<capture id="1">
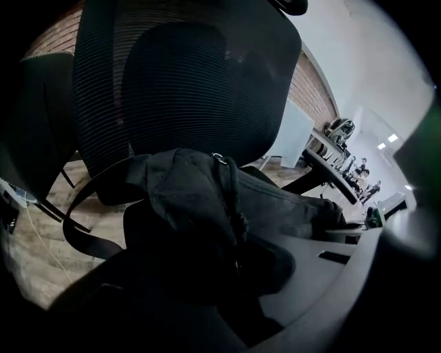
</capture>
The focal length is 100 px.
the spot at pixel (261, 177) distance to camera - 36.7 cm
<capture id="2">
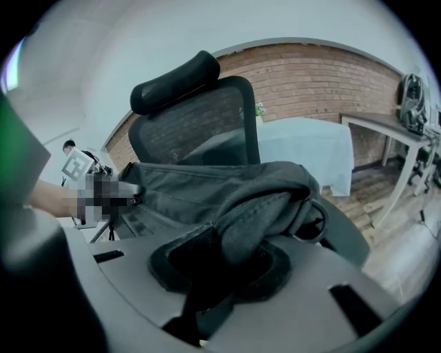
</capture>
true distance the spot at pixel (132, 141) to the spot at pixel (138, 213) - 34.3 cm
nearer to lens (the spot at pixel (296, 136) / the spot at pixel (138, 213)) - The spot at pixel (138, 213)
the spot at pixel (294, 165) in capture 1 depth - 63.5 cm
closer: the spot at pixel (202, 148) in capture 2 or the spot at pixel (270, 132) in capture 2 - The spot at pixel (202, 148) in capture 2
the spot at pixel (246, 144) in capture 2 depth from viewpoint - 33.6 cm
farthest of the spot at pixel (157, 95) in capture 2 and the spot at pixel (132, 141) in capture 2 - The spot at pixel (132, 141) in capture 2
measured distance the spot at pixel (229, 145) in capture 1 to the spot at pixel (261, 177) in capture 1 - 20.0 cm
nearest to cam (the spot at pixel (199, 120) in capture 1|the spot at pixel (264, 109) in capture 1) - The spot at pixel (199, 120) in capture 1
